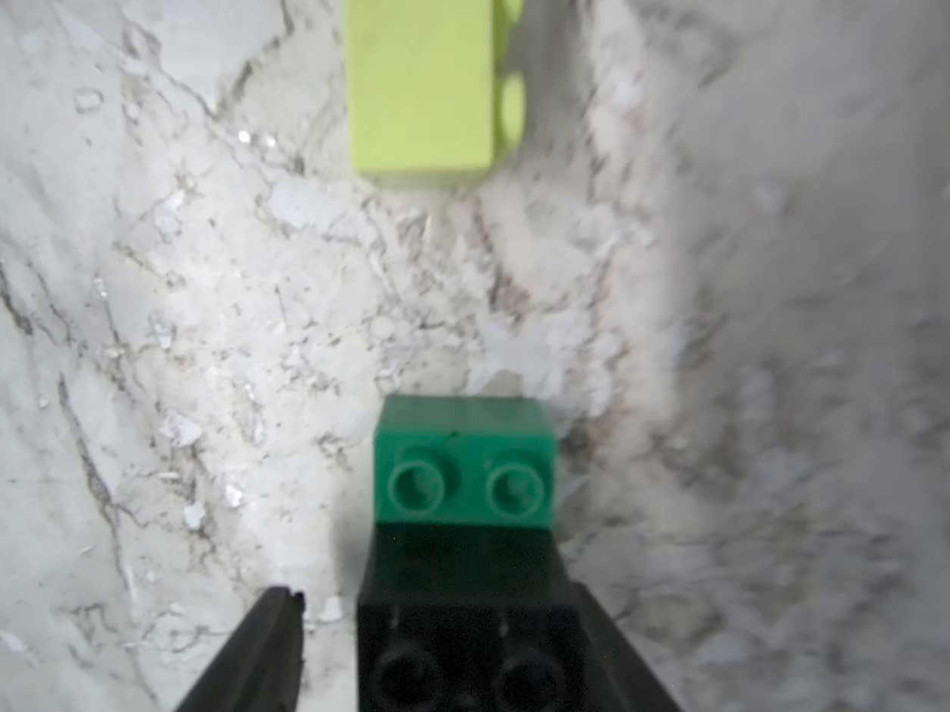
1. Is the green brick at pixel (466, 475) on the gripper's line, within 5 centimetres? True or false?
true
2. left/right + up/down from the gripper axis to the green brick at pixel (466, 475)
right 0.9 centimetres and up 2.6 centimetres
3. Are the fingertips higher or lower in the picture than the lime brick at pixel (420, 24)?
lower
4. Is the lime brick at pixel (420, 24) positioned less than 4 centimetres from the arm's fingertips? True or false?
false
